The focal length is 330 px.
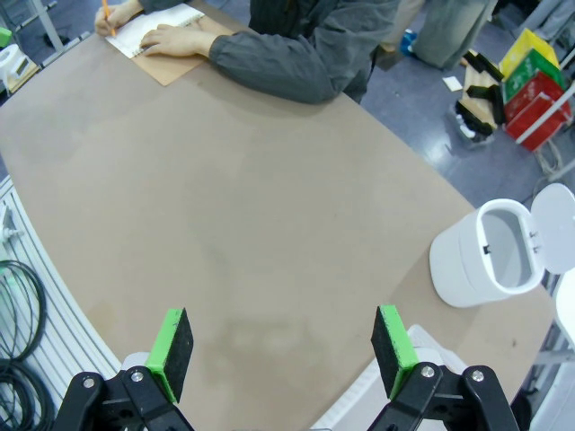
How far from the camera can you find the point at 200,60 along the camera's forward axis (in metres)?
0.59

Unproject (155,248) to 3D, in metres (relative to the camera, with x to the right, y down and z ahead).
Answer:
(-0.196, 0.037, 0.457)

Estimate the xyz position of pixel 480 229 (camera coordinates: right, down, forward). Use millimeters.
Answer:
(247, 8, 370)

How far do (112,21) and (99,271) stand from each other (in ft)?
1.80

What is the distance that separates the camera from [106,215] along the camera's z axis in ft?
1.53

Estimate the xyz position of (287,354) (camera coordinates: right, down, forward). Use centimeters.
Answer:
(0.0, 18.0, 42.5)

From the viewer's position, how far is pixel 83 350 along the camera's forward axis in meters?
0.51

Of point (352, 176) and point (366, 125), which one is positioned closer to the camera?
point (352, 176)

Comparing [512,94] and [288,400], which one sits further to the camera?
[512,94]

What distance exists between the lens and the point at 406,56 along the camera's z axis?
1.91 metres

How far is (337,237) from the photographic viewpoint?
488 millimetres

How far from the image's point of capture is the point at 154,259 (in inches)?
17.76

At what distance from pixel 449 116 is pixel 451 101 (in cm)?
14.5

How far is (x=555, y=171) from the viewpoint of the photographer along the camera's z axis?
1.68 metres

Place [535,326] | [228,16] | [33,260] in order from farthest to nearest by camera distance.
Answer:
[228,16] → [33,260] → [535,326]

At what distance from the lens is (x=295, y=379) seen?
1.356 ft

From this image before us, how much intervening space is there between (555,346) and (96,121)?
85.49 inches

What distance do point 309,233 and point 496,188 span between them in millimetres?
1644

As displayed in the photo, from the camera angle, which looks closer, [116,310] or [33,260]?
[116,310]

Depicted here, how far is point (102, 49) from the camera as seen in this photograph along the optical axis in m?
0.59

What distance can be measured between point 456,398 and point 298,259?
393 millimetres

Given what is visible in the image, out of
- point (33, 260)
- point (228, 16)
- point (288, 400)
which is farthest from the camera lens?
point (228, 16)

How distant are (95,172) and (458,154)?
69.83 inches
